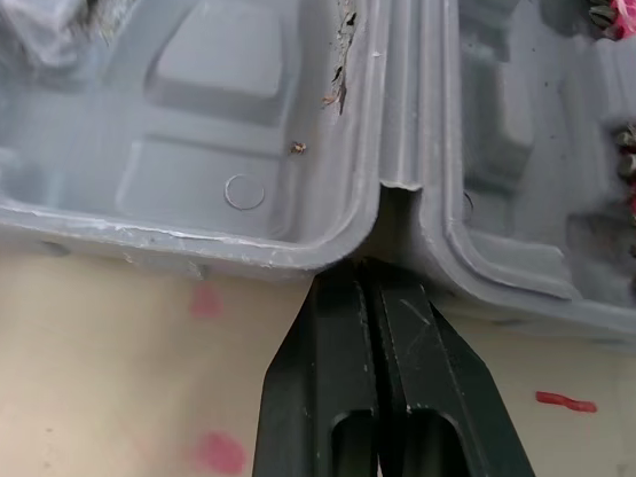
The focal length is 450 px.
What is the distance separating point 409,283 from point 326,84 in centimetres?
5.4

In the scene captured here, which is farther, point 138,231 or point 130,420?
point 130,420

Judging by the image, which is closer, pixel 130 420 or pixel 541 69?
pixel 130 420

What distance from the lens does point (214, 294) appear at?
0.099m

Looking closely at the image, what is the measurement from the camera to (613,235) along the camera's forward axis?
10.9 centimetres

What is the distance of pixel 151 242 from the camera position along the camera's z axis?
6.9 centimetres

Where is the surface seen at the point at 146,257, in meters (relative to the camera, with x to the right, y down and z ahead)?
(-0.028, 0.003, 0.073)

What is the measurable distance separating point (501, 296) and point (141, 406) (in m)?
0.072

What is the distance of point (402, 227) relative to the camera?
0.081 m

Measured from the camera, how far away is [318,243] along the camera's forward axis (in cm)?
7.2

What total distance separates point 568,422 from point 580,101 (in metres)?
0.082

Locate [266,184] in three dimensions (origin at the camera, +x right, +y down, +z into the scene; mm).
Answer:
(-11, -12, 98)

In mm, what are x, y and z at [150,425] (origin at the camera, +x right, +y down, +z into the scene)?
(-33, 37, 90)

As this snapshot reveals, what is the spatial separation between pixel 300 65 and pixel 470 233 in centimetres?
5.8

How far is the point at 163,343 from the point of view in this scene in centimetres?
9.5

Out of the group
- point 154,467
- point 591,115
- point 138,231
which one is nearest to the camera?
point 138,231

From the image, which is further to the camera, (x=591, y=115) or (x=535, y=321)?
(x=591, y=115)

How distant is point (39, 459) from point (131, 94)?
3.00 inches

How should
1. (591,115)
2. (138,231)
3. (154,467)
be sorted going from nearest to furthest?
(138,231)
(154,467)
(591,115)

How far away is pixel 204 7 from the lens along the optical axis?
10.8 centimetres

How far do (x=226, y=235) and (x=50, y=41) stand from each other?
0.201ft

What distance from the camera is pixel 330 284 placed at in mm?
77

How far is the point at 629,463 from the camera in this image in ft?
0.339
